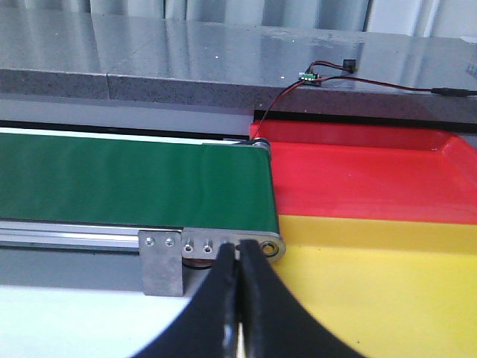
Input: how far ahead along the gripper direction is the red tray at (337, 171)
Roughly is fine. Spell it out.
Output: Thirty-nine centimetres
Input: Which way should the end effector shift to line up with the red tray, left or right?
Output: Right
